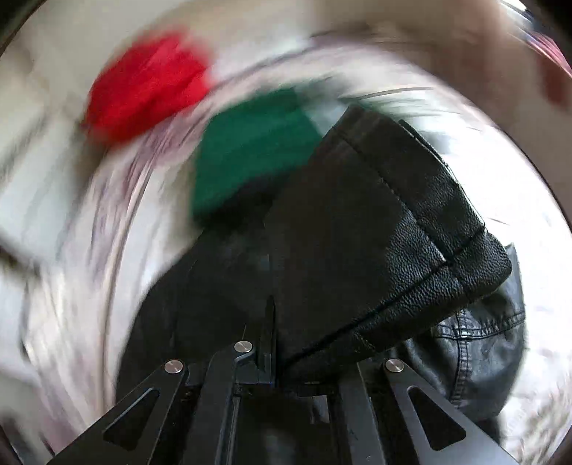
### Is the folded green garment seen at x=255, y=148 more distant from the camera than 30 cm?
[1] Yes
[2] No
2

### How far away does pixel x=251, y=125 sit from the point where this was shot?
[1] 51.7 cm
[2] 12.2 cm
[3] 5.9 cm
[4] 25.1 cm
4

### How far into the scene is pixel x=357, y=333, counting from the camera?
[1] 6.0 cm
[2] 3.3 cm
1

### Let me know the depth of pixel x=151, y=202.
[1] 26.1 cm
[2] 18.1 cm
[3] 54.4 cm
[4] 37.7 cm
4

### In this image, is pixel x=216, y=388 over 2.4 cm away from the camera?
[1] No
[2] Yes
2

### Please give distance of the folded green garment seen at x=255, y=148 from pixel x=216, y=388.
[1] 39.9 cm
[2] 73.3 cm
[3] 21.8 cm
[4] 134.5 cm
3

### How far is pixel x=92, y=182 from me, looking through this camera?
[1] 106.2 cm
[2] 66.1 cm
2

